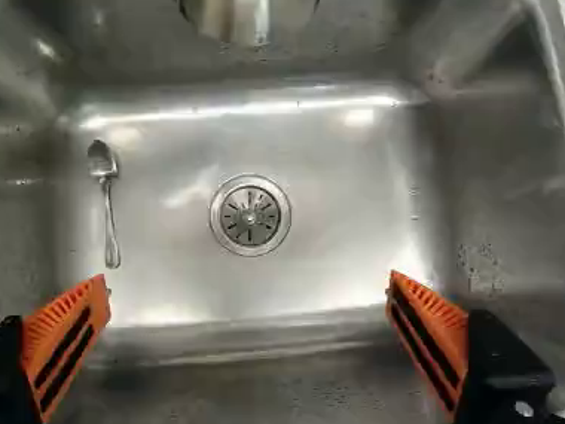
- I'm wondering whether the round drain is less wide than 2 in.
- no
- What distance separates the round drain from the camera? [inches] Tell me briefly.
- Relative to the camera, the round drain sits at a depth of 19.9 in.
